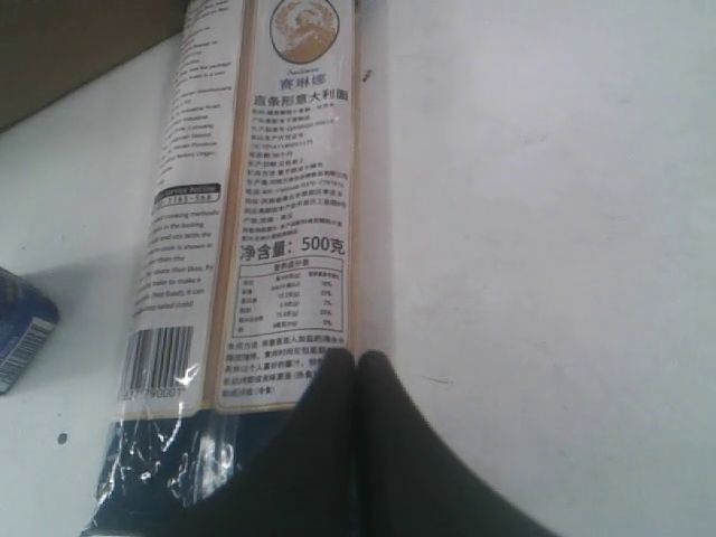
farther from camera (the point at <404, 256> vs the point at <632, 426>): The point at <404, 256>
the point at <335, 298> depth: 18.6 cm
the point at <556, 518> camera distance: 15.7 cm
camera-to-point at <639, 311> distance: 17.5 cm
